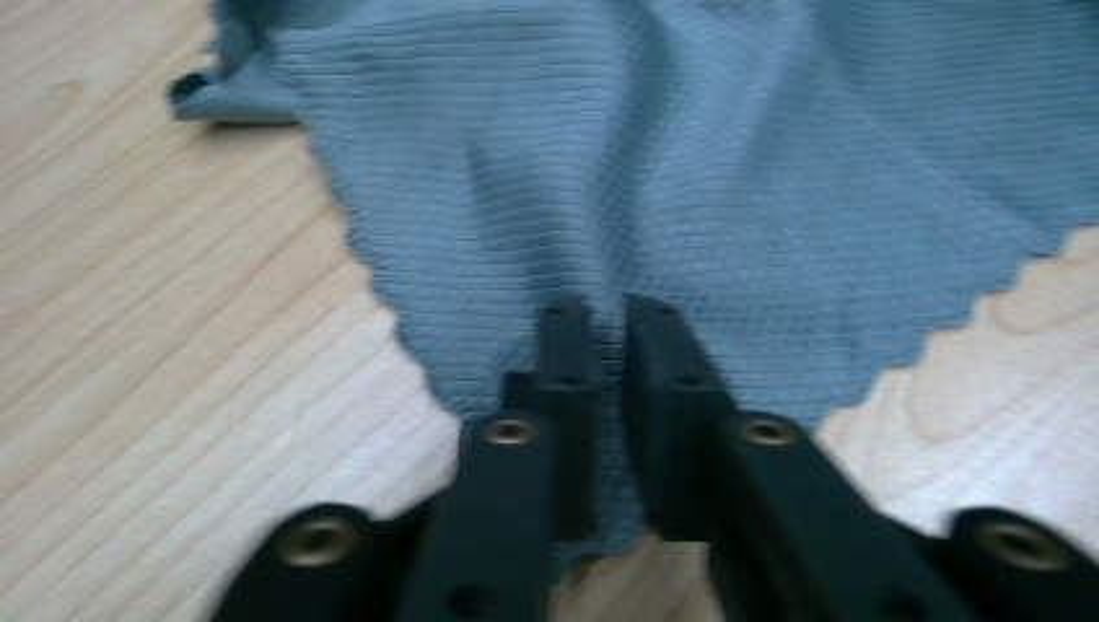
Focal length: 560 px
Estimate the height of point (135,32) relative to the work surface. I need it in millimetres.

0 millimetres

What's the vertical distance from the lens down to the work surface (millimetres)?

109 millimetres

